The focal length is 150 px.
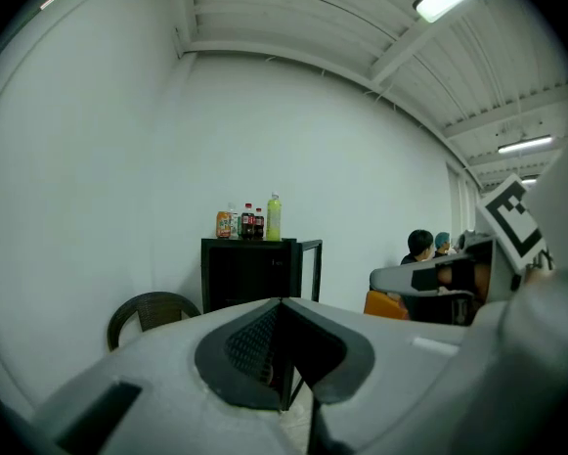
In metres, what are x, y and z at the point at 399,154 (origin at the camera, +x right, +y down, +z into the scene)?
(1.361, -0.861, 1.387)

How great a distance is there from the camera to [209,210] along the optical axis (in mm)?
906

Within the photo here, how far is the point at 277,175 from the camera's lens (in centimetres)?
102.8

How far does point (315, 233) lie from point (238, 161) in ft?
2.508

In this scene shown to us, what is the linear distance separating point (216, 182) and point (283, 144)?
57.0 cm

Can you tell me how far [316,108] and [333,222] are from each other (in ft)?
3.455

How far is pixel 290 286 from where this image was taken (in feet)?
1.833

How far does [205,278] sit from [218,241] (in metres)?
0.166

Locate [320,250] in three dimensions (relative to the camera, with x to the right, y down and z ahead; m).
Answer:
(0.222, 0.144, 0.887)

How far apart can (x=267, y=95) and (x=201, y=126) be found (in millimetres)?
617

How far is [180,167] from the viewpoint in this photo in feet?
2.777

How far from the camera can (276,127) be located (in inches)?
40.42

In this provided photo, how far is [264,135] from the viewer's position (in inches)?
39.47

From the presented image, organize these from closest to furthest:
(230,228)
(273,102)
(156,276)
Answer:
(230,228) → (156,276) → (273,102)

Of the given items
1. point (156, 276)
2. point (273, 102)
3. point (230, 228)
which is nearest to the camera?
point (230, 228)

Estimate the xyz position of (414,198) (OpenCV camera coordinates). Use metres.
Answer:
(1.565, -0.352, 1.440)

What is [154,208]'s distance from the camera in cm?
80.0

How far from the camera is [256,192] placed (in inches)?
38.92

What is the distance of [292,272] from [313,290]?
0.405 m

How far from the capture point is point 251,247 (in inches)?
22.88

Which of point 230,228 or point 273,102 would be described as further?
point 273,102

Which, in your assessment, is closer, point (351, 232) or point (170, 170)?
point (170, 170)

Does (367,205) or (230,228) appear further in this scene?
(367,205)
